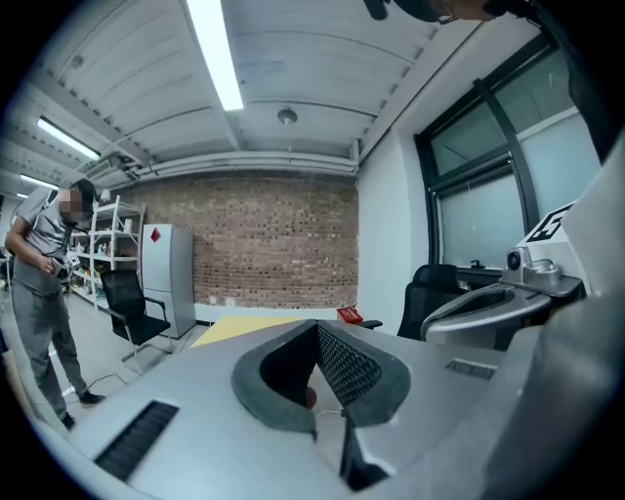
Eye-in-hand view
Comparing the spot at pixel (317,316) with the spot at pixel (270,126), the object at greater depth is the spot at pixel (317,316).
The depth of the spot at pixel (269,204) is 2.0 m.
The camera is separated from the spot at pixel (357,137) by 1.7 m.
Of the pair the spot at pixel (297,186) and the spot at pixel (417,199), the one farther out is the spot at pixel (297,186).
The estimated distance from the spot at pixel (297,186) to the spot at pixel (357,137) is 1.1 m.
The camera is separated from the spot at pixel (388,321) by 1.4 m.
